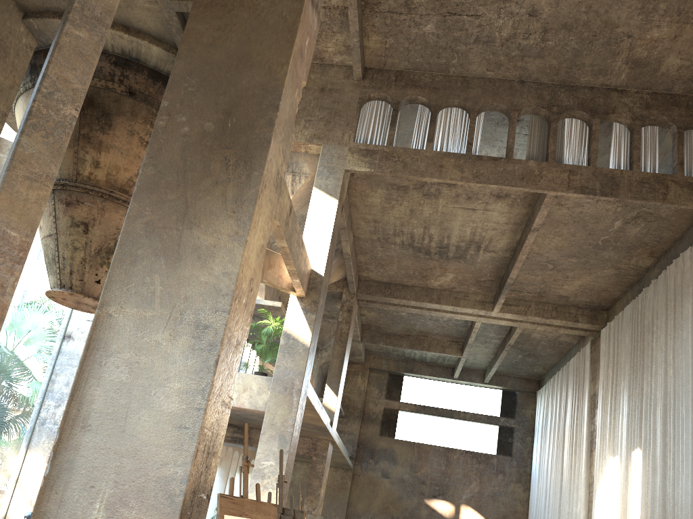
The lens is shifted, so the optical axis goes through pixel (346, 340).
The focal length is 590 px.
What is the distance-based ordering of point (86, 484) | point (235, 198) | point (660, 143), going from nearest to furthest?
point (86, 484), point (235, 198), point (660, 143)

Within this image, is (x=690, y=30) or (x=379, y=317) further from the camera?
(x=379, y=317)

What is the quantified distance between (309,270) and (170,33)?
19.1 ft

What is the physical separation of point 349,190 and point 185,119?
32.4ft

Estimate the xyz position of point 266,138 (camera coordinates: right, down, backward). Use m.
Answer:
(-0.70, -1.76, -5.19)

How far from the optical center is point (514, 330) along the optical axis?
2103 cm

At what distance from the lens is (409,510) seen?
2677 centimetres

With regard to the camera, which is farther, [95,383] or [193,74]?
[193,74]

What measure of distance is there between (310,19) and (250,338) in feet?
40.2

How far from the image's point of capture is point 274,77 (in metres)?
5.39

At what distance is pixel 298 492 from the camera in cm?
2703

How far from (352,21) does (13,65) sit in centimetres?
739

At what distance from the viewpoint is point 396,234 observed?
16.7m

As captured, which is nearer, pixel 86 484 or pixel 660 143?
pixel 86 484

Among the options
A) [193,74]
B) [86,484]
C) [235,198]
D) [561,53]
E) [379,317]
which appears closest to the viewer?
[86,484]

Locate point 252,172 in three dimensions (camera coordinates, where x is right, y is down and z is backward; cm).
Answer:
(-81, -143, -509)

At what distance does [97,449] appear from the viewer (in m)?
4.45

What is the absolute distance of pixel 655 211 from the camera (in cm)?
1353

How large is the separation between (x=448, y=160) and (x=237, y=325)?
30.6 feet

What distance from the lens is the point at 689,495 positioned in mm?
11841

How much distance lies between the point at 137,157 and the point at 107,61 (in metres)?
1.14

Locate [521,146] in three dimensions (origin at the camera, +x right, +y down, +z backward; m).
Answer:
(5.52, -6.10, -18.78)

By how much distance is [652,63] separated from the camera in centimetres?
1236
